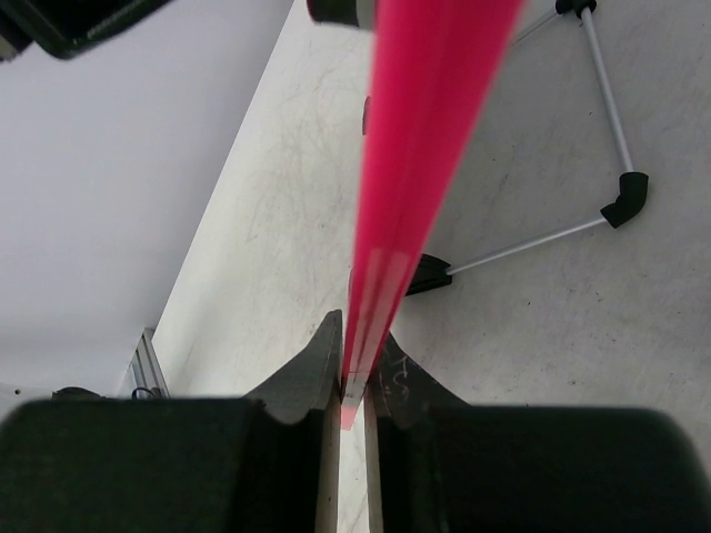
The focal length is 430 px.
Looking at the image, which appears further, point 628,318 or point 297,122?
point 297,122

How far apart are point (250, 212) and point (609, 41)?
1.437ft

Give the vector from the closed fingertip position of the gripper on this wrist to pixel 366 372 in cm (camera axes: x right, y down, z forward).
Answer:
(0.3, 0.5, -5.1)

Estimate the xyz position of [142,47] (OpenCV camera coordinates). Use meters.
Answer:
(-0.342, -0.361, 0.687)

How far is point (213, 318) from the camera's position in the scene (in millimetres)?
552

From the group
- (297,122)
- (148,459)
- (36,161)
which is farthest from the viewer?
(36,161)

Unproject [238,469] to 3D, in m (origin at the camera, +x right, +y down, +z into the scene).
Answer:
(-0.008, 0.014, 0.031)

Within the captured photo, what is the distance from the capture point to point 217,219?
677mm

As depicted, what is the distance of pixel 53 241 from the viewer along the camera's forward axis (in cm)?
69.3

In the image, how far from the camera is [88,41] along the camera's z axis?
0.335 feet

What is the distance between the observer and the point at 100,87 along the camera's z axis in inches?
26.47

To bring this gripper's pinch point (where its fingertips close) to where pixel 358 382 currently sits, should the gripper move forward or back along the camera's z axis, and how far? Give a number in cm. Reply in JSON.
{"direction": "back", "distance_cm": 4.4}

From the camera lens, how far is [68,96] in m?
0.655

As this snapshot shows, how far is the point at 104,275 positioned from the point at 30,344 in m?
0.160

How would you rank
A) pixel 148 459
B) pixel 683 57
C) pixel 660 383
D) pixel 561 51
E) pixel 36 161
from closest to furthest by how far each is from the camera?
pixel 148 459 → pixel 660 383 → pixel 683 57 → pixel 561 51 → pixel 36 161

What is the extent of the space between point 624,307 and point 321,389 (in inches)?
6.05

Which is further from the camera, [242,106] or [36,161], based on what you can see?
[242,106]

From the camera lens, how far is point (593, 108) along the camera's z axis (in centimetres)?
22.1

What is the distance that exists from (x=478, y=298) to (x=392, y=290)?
0.606ft

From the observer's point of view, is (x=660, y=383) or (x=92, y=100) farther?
(x=92, y=100)

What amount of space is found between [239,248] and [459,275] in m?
0.369

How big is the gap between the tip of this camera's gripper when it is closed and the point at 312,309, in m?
0.227

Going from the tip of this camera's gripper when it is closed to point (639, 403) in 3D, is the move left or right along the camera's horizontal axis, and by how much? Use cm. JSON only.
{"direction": "right", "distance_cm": 11.1}

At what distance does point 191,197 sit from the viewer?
30.80 inches

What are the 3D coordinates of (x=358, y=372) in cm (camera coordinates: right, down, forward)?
(0.0, 2.3, 9.8)

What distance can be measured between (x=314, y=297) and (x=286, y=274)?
0.221ft

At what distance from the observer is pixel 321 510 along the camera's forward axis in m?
0.069
